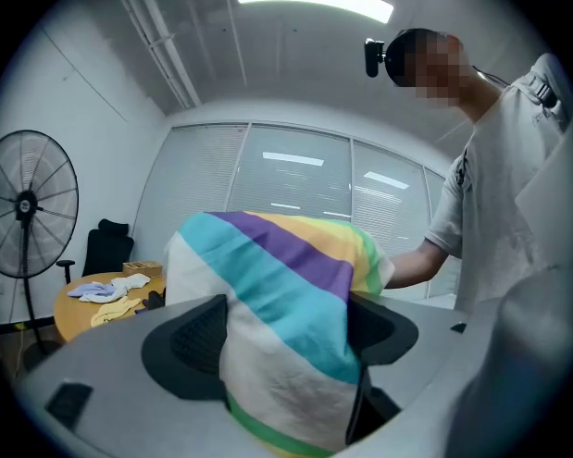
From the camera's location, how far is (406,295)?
1074 mm

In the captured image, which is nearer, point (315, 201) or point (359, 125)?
point (315, 201)

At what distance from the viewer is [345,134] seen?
126.7 cm

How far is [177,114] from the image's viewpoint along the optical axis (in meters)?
1.24

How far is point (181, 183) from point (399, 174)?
7.479 ft

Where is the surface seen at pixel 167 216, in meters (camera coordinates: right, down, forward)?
(-1.116, -0.109, 1.067)

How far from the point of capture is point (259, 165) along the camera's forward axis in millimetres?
1180

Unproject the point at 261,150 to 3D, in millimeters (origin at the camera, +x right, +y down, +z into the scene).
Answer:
(-235, -746, 1205)

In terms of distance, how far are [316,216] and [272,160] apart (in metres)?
0.64

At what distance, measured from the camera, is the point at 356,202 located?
1.17 m

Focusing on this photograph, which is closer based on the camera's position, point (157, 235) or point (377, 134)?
point (157, 235)

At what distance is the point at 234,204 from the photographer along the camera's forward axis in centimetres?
111.5

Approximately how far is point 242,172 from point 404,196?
1.65 metres

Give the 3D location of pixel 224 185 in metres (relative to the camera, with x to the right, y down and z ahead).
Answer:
(-0.545, -0.383, 1.137)

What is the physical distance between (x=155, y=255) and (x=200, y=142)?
48.15 inches

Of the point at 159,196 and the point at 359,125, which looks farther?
the point at 359,125

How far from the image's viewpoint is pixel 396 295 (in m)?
1.07

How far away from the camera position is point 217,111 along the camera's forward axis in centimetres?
126.4

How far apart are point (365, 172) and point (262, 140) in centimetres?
106.4

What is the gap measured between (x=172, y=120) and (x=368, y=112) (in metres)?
2.60

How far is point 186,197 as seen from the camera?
1.10m
